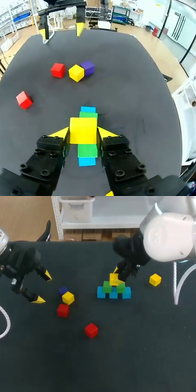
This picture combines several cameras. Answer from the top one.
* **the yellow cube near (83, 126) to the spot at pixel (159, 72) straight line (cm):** 39.9
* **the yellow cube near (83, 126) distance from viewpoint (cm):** 11.0
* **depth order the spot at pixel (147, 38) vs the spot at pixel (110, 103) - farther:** spot at pixel (147, 38)
